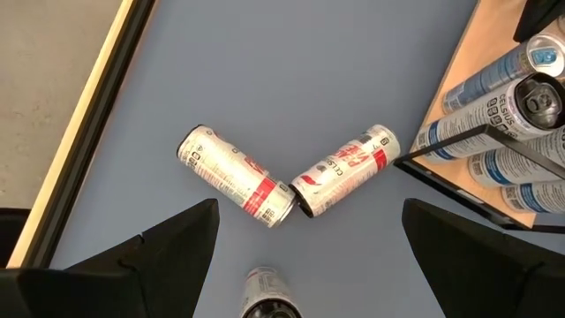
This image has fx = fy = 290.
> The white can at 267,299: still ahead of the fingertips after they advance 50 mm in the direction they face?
Yes.
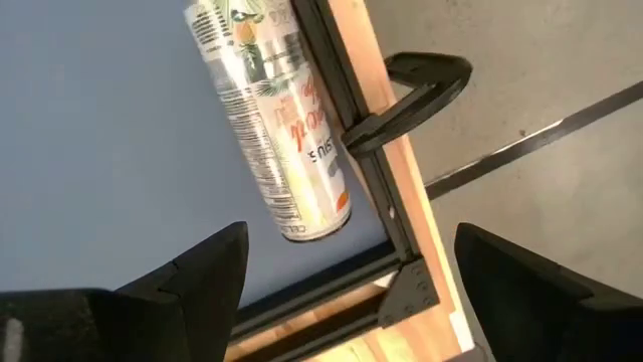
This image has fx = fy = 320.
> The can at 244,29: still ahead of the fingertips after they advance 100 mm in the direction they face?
No.
